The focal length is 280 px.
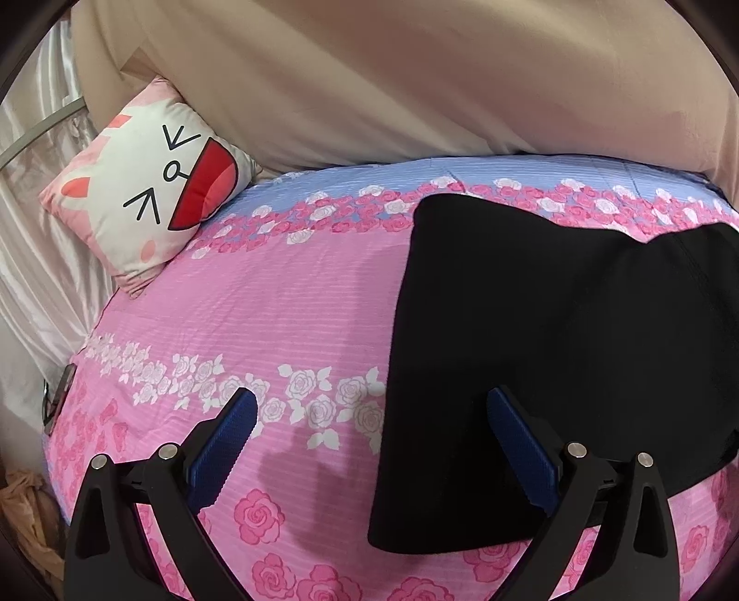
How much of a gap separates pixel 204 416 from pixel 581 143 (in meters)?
0.571

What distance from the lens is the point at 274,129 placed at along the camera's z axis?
15.95 inches

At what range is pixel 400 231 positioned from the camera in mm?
300

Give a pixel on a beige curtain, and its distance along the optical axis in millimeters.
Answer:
[416, 79], 284 millimeters

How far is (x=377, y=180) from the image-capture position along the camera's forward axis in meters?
0.404

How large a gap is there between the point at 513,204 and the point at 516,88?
0.535 ft

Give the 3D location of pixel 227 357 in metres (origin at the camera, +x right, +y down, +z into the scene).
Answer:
(-0.129, 0.041, 0.233)

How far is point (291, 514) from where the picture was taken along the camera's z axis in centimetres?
13.4

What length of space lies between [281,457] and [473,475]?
0.120 metres

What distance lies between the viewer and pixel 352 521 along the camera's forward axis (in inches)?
5.01

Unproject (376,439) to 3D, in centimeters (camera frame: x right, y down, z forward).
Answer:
(0.3, 7.6, 16.0)

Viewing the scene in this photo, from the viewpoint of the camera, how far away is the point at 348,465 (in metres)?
0.152

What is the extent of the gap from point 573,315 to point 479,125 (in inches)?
13.17

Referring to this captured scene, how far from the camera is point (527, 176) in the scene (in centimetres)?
33.1

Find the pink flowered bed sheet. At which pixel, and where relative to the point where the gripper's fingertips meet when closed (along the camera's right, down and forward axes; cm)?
(277, 333), offset (-8.0, -1.6, 10.8)

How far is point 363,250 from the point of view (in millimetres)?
291

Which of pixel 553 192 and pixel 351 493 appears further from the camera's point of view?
pixel 553 192

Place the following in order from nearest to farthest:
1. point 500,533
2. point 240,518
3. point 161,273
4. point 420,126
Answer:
point 500,533
point 240,518
point 420,126
point 161,273

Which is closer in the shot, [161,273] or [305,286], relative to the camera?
[305,286]
